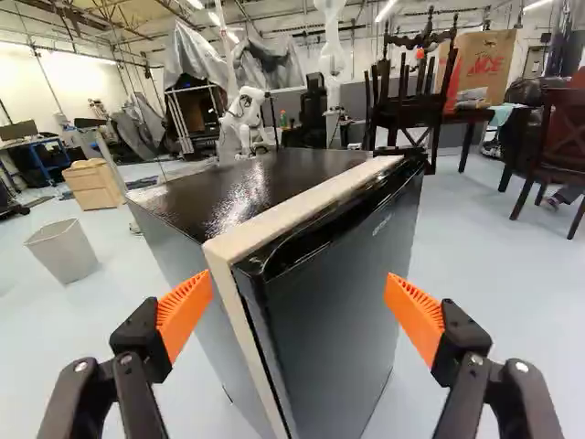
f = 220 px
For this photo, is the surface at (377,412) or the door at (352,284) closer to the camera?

The door at (352,284) is in front.

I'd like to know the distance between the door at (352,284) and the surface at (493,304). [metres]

Around 1.18 m, point to point.

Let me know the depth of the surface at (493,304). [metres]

About 1.07 m from the camera.

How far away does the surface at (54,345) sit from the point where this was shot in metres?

That's 1.11 m.

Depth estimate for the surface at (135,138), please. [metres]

Roughly 6.51 m.

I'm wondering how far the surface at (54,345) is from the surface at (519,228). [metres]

roughly 3.07 m

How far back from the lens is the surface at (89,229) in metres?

Depth: 2.48 m.

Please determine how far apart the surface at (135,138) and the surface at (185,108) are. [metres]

roughly 2.82 m

